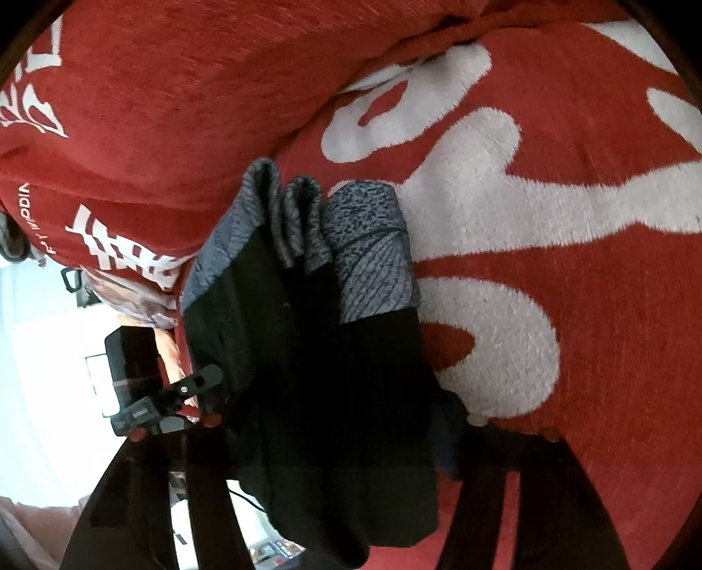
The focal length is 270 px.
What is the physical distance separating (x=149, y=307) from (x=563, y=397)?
86.9cm

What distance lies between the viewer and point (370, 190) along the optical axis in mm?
107

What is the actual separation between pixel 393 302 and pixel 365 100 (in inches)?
5.54

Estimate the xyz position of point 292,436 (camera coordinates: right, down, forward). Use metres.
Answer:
(-0.024, 0.065, 0.112)

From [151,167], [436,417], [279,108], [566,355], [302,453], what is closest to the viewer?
[566,355]

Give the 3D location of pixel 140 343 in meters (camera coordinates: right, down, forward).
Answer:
(-0.236, 0.053, 0.243)

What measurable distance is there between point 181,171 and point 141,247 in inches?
11.05

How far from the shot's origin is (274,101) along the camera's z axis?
132 millimetres

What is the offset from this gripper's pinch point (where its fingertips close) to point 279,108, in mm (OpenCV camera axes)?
(-44, -162, 14)

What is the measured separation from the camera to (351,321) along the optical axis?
104 mm

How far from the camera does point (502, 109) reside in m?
0.076

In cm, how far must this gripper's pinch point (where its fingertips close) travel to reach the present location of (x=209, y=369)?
14.4

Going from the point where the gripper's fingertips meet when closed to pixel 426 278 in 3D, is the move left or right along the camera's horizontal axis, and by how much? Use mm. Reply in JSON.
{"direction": "right", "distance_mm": 35}

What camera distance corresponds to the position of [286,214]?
108mm

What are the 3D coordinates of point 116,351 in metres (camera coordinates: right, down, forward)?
(-0.239, 0.056, 0.203)

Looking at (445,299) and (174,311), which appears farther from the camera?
(174,311)

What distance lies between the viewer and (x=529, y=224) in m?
0.079

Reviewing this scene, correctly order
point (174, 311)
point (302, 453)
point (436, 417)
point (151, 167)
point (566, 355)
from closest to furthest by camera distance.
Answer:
point (566, 355), point (436, 417), point (302, 453), point (151, 167), point (174, 311)

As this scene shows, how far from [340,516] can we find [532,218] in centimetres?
16.2

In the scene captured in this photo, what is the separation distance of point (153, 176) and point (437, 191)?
9.48 inches

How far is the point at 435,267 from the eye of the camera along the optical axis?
0.113 m

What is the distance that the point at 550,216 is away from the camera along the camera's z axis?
0.072m

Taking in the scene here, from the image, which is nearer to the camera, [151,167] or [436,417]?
[436,417]

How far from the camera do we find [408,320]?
4.08 inches

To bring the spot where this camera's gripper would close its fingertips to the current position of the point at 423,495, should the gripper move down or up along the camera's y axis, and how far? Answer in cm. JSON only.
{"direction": "down", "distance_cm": 5.1}

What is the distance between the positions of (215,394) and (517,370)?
23.1cm

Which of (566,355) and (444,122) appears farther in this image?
(444,122)
